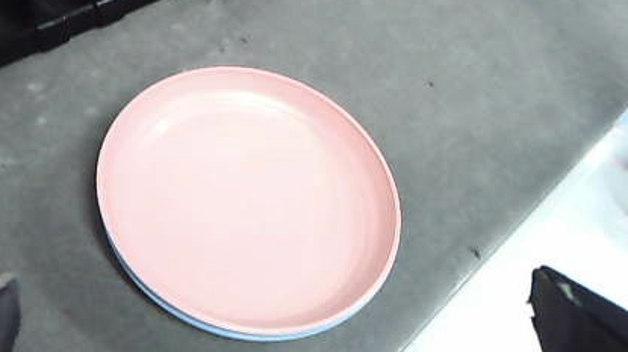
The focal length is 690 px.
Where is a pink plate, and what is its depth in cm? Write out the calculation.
Pixel: (250, 201)
Edges: (100, 152), (395, 251)
Size in pixels = √((395 − 100)² + (251 − 152)²) = 311 px
True size ≈ 20.3 cm
Distance = focal length × true size / size in pixels = 690 × 20.3 / 311 = 45.0 cm
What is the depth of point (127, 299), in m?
0.418
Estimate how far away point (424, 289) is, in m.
0.471
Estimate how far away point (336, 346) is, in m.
0.430
